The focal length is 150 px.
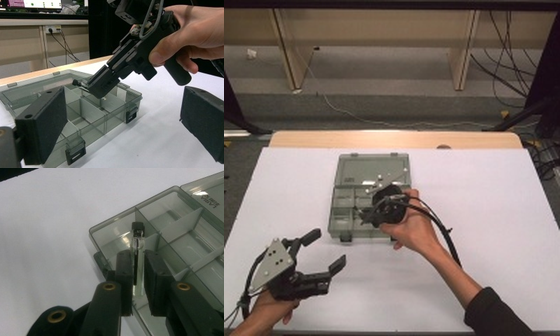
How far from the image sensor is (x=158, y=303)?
0.238 ft

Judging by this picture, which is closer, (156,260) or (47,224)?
(156,260)

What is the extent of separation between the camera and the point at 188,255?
186 millimetres

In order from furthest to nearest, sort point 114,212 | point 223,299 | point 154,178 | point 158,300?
point 154,178 → point 114,212 → point 223,299 → point 158,300

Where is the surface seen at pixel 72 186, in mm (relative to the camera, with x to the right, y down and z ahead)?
(-74, -123, 292)

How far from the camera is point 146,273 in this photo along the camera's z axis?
85mm

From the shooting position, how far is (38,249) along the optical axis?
0.757ft

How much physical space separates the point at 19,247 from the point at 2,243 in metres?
0.033

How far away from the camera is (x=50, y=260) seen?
0.218 m

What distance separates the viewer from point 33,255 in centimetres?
22.7

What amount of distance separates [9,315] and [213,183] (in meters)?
0.334

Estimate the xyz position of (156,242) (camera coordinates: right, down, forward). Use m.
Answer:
(0.052, -0.011, 0.173)

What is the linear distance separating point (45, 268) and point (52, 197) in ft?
0.465

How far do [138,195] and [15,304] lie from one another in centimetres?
23.6

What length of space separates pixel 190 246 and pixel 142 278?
5.33 inches

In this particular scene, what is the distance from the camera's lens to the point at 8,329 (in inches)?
7.13

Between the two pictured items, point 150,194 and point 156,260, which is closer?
point 156,260

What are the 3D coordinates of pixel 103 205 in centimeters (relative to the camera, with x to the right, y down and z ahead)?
(-1.3, -7.8, 25.6)

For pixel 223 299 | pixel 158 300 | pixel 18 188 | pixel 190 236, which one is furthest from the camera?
pixel 18 188

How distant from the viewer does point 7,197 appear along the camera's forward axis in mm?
303

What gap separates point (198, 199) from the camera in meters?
0.217

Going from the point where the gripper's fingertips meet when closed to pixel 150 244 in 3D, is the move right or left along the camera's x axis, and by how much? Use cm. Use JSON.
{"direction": "right", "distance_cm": 2.6}

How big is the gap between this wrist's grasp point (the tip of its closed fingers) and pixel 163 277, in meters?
0.043

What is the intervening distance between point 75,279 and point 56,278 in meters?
0.025

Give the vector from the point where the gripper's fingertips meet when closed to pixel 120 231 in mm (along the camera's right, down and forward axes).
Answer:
(-5, -34, 94)

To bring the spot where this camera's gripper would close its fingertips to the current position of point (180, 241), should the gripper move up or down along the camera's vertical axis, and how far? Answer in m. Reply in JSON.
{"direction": "up", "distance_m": 0.020}

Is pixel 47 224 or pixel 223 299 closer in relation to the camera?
pixel 223 299
